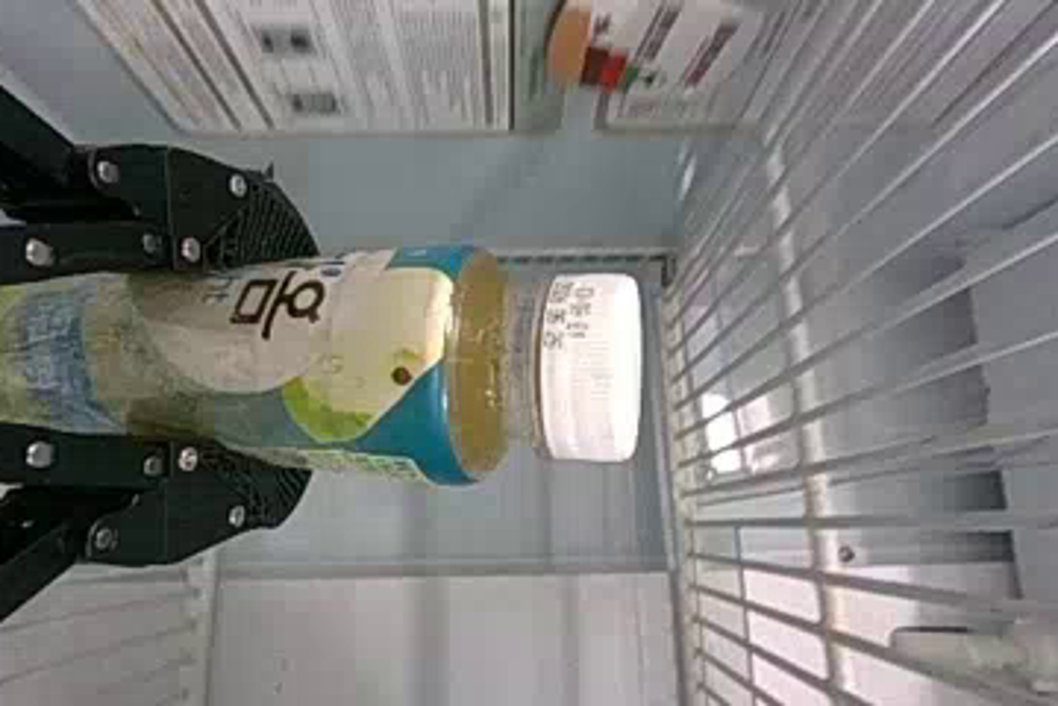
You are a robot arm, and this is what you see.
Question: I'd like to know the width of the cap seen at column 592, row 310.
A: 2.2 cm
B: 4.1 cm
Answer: A

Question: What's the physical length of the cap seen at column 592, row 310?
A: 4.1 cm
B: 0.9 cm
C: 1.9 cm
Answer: A

